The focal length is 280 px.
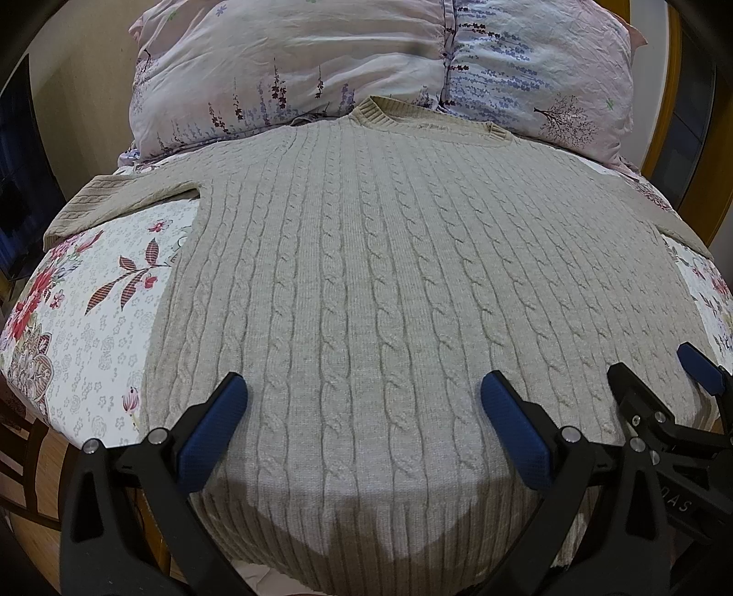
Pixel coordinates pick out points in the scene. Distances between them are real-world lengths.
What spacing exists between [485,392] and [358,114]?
37.6cm

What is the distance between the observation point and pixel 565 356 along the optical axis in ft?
0.39

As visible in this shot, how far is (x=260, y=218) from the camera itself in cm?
19.1

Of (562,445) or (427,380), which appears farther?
(427,380)

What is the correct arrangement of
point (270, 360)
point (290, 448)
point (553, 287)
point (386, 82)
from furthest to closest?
point (386, 82), point (553, 287), point (270, 360), point (290, 448)

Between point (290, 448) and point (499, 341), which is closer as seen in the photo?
point (290, 448)

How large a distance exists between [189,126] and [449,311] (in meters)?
0.46

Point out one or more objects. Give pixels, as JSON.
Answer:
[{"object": "bed", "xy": [92, 321]}, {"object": "beige cable-knit sweater", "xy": [390, 294]}]

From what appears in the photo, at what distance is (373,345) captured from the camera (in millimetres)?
127

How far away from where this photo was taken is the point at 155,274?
16.9 cm

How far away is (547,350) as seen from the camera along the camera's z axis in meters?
0.12

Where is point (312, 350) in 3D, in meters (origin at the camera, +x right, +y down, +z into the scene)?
(-0.023, 0.023, 0.125)

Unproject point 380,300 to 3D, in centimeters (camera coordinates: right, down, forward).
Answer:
(0.8, 0.0, 14.4)

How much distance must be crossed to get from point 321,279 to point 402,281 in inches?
1.73

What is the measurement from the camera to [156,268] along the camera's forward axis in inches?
6.81

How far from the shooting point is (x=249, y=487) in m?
0.09

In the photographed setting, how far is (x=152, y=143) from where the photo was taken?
1.089 ft

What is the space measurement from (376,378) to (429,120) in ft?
1.27
